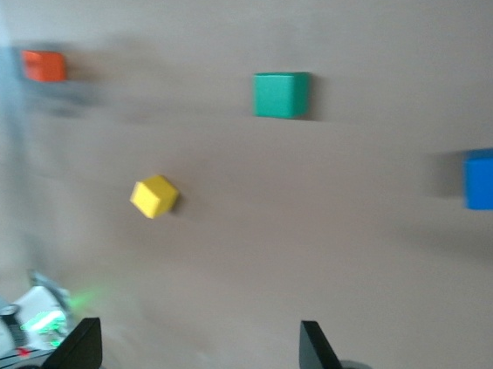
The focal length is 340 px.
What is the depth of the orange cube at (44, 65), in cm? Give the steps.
True size ~ 5.2 cm
Endpoints: (44, 51), (44, 81)
Apparent size = 81 - 51 = 30 px
Distance from the camera = focal length * true size / apparent size = 340 * 5.2 / 30 = 58.9 cm
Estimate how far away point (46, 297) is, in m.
0.989
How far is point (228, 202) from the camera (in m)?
0.535
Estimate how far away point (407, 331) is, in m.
0.443
